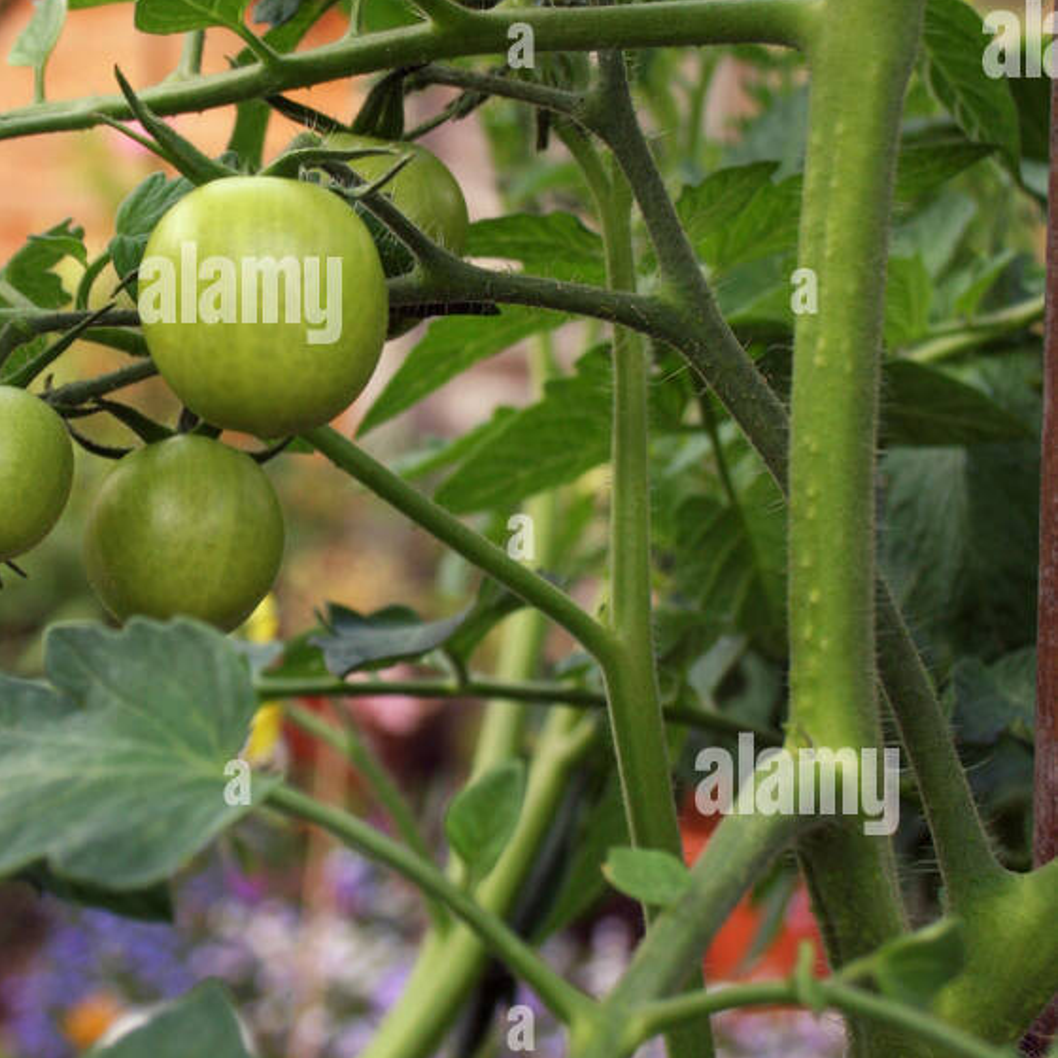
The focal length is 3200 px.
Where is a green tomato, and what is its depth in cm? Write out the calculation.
Location: (263, 303)
Opposite edges: (216, 184), (310, 424)
Size in pixels = √((310 - 216)² + (424 - 184)²) = 258 px
Actual size ≈ 3.9 cm
Depth = focal length · actual size / size in pixels = 3200 · 3.9 / 258 = 48.4 cm
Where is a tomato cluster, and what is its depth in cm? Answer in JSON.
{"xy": [244, 259], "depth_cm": 47.4}
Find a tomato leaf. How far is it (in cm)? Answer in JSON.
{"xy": [76, 766], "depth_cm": 42.7}
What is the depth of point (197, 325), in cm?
47.8
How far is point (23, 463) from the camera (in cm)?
50.1
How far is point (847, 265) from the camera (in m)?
0.48
